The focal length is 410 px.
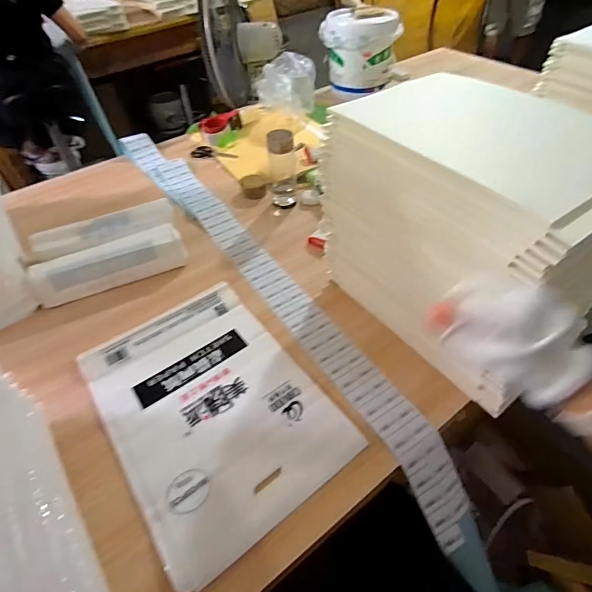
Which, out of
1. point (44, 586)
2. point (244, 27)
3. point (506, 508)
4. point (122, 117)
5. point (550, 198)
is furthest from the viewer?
point (122, 117)

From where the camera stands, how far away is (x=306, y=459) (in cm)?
61.3

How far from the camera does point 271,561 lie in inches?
21.30

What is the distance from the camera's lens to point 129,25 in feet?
7.15

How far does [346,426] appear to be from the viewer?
0.64 metres

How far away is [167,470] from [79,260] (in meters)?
0.47

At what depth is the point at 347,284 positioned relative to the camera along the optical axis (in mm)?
808

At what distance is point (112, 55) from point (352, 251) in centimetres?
220.7

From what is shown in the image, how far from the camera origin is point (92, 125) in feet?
7.42

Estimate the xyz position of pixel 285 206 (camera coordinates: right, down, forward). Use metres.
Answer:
(-0.028, -0.232, 1.043)

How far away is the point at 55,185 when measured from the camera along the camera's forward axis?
1.12 metres

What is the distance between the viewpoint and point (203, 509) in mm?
568

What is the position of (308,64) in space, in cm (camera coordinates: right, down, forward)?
(3.7, -70.3, 120.7)

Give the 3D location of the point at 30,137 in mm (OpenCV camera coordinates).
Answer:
(-1426, -853, 2161)

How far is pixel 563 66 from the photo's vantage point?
94.3cm

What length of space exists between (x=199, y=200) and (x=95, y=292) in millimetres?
365

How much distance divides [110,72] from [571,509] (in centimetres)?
278.4

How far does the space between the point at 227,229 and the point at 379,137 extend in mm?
506

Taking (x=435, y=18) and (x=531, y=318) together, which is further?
(x=435, y=18)

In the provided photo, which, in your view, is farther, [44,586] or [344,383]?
[344,383]

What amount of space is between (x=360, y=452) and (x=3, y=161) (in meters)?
2.56

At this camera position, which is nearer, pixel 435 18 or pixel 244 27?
pixel 244 27

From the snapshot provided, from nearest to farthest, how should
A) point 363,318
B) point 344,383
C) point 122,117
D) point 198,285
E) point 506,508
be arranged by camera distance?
point 344,383 → point 363,318 → point 198,285 → point 506,508 → point 122,117
